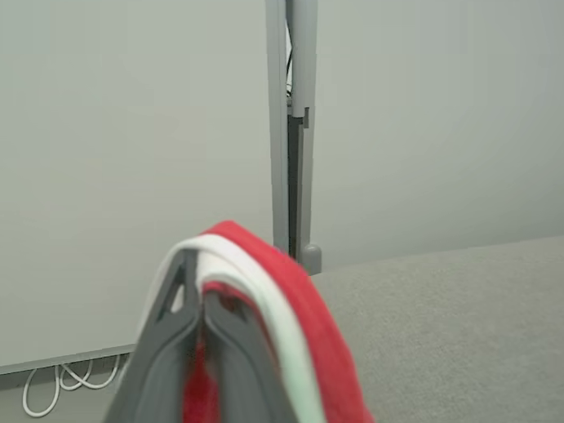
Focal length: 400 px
Is the gap between the camera and the surface at [98, 34] smaller than 300 mm? Write 1 for yes and 0 for no. -> 0
Is the gap between the camera and the surface at [60, 409] smaller than 370 mm? Write 1 for yes and 0 for no. -> 0
Is the gap between the camera and the surface at [455, 211] smaller than 2000 mm? Write 1 for yes and 0 for no. -> 1
Is the gap between the camera and the surface at [290, 101] smaller than 1000 mm? Write 1 for yes and 0 for no. -> 1
Is the gap between the camera and the surface at [536, 409] smaller than 200 mm? Write 1 for yes and 0 for no. -> 0
Is the gap between the camera and the surface at [406, 171] smaller than 480 mm? Write 1 for yes and 0 for no. -> 0
